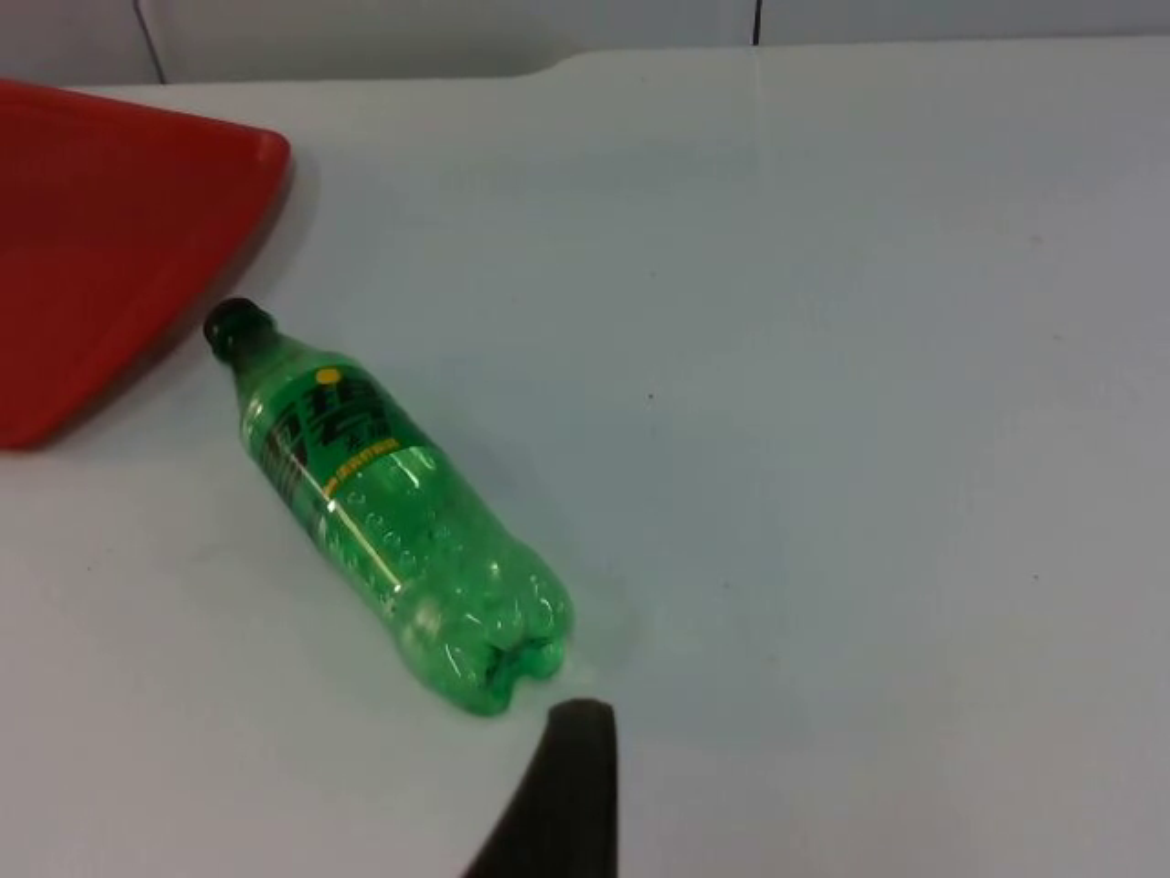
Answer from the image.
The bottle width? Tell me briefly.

About 0.062 meters across.

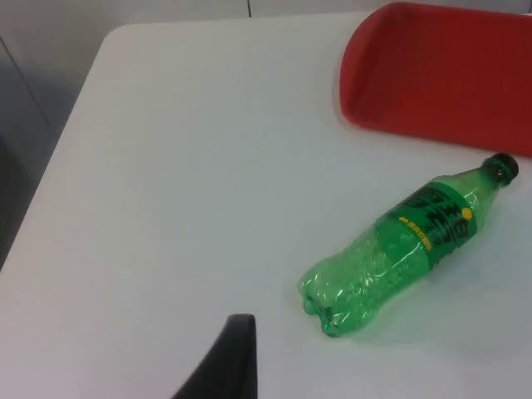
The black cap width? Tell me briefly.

About 0.028 meters across.

